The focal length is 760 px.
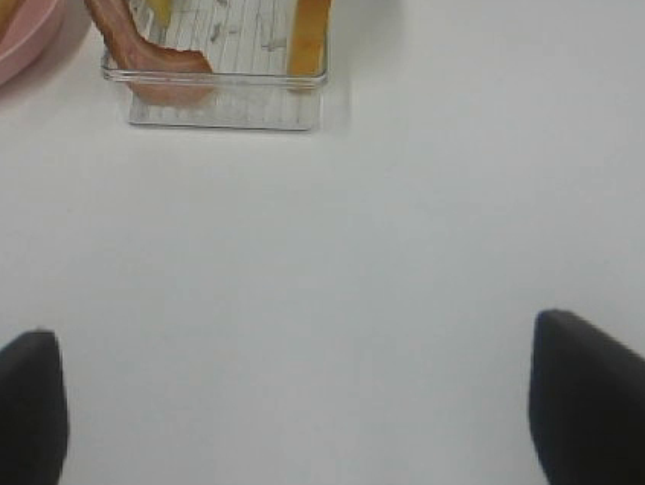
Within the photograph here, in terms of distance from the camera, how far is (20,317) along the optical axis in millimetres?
389

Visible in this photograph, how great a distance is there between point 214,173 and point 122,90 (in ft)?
0.25

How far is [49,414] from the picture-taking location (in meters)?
0.11

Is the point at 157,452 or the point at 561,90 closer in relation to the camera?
the point at 157,452

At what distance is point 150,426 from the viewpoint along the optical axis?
36.1 cm

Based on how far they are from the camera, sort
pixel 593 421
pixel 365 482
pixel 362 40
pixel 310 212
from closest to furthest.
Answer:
pixel 593 421, pixel 365 482, pixel 310 212, pixel 362 40

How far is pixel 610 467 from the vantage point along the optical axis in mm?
100

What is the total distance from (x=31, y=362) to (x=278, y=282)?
11.97 inches

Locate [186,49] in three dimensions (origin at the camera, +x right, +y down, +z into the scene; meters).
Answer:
(-0.093, -0.132, 0.510)

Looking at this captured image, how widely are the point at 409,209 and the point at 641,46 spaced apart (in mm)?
221

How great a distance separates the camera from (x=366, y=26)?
1.735 ft

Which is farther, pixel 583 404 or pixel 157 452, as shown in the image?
pixel 157 452

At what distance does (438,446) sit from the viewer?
14.23 inches

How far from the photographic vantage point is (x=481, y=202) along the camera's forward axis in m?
0.44

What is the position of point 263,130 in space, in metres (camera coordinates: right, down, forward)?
(-0.037, -0.070, 0.469)

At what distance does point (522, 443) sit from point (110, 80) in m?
0.29

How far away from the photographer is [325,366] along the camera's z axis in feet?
1.25

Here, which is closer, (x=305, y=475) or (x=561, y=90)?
(x=305, y=475)

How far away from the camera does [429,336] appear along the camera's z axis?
0.39 meters

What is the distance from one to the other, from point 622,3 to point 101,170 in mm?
385

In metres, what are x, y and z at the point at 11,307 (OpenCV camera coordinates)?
(-0.160, 0.033, 0.393)

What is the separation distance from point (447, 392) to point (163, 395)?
0.444 ft

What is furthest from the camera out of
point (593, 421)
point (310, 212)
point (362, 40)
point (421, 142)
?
point (362, 40)
